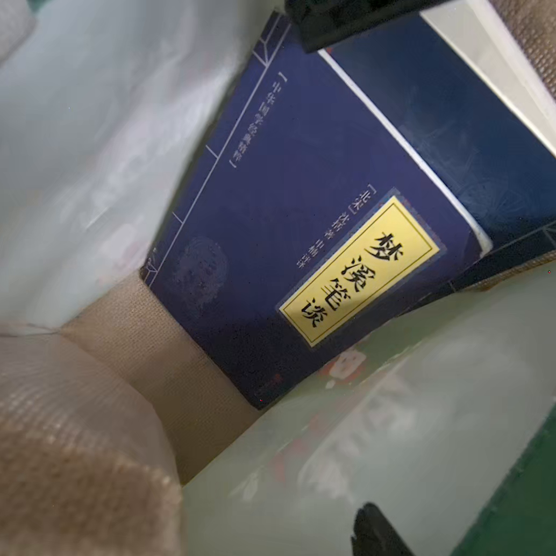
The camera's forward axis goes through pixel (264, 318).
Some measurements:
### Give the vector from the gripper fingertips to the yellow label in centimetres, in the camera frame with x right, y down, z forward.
[5.9, -8.0, 7.5]

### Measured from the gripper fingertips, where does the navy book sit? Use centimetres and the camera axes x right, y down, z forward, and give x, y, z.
[4.9, -10.5, 6.8]

